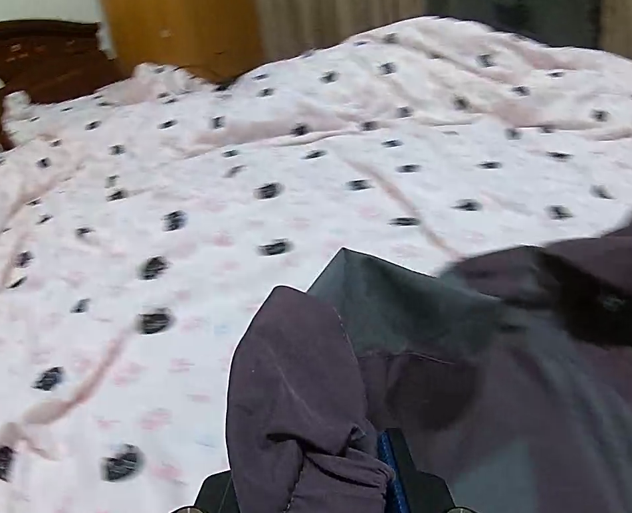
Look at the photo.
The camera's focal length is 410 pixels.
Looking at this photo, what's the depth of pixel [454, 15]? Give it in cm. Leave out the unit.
169.3

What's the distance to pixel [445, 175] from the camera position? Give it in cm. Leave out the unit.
54.0

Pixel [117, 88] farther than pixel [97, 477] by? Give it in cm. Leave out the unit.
99.3

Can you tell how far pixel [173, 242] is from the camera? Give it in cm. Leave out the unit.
46.5

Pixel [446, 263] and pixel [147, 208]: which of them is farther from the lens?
pixel [147, 208]

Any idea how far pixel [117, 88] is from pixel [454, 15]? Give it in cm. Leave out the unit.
154.2

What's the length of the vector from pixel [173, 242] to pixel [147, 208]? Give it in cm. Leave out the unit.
12.0

